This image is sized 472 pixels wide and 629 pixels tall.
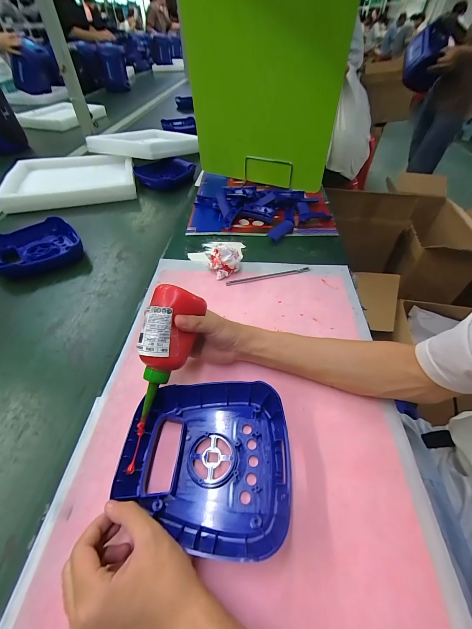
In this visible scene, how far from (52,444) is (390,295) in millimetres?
1205

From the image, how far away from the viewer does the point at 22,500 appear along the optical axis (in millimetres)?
298

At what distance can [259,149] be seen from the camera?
0.977m

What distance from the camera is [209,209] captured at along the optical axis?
2.423 ft

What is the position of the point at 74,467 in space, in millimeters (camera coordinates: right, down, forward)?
(-188, 179, 309)

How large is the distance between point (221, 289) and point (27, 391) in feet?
1.133

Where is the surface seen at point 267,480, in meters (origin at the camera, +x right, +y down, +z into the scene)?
(0.034, 0.183, 0.293)

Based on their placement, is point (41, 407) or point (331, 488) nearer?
point (331, 488)

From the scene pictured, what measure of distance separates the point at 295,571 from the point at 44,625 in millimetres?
223

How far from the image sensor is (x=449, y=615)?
23.1 cm

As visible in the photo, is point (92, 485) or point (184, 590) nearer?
point (184, 590)

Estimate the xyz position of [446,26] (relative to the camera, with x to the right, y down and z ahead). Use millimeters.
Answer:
(1332, -1817, 1676)

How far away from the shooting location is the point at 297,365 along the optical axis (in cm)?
36.4

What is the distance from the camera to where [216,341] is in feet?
1.159

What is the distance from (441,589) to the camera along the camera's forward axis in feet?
0.793

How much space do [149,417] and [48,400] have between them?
171 mm

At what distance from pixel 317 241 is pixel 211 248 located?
258 mm

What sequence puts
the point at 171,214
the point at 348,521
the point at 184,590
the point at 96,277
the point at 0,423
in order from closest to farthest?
the point at 184,590 < the point at 348,521 < the point at 0,423 < the point at 96,277 < the point at 171,214

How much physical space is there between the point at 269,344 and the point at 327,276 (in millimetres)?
256

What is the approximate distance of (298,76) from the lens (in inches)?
29.22

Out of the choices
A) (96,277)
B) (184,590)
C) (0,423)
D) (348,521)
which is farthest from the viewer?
(96,277)

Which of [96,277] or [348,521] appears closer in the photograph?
[348,521]

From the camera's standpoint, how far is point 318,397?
14.25 inches
